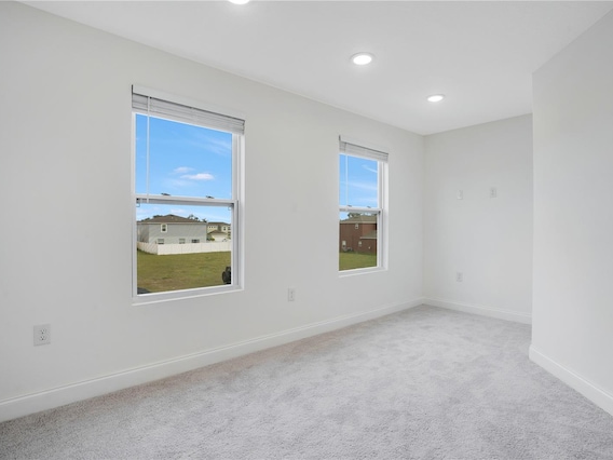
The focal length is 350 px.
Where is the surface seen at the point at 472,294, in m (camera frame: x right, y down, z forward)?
(2.16, 0.84, 4.47)

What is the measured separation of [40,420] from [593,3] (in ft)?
13.1

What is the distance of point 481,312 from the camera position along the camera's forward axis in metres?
4.35

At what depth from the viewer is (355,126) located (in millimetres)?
4006

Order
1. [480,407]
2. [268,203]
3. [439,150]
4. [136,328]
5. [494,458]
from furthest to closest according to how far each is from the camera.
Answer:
1. [439,150]
2. [268,203]
3. [136,328]
4. [480,407]
5. [494,458]

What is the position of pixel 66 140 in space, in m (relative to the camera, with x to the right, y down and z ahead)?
(-1.51, -0.56, 2.25)

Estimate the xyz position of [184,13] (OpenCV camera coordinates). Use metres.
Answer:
(-0.75, -1.32, 2.16)

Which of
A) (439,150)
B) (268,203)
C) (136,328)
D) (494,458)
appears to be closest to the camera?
(494,458)

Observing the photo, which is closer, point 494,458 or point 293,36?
point 494,458

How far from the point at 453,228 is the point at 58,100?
4.35 meters

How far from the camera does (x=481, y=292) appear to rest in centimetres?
438

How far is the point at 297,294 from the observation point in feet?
11.3

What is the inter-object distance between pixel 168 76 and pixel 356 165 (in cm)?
229

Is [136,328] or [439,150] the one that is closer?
[136,328]

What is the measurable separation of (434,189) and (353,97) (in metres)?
2.05

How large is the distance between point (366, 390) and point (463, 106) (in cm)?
305

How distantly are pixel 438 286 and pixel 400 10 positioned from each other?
3711 millimetres

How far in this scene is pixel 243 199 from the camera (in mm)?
3052

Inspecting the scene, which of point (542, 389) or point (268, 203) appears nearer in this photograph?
point (542, 389)

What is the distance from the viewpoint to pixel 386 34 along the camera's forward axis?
231cm

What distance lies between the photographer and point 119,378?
7.94ft

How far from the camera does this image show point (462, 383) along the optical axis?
2.46 meters

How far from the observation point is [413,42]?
2.41 meters
